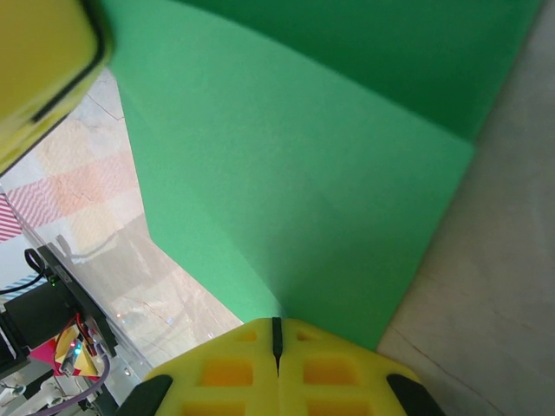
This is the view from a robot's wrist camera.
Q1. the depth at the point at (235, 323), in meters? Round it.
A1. 0.12

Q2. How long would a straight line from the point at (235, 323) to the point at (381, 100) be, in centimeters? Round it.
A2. 9

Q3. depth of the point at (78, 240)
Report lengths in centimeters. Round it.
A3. 26

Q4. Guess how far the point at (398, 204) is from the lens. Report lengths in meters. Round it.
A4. 0.05

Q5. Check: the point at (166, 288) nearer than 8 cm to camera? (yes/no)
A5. no

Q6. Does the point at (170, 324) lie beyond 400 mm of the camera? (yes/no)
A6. no

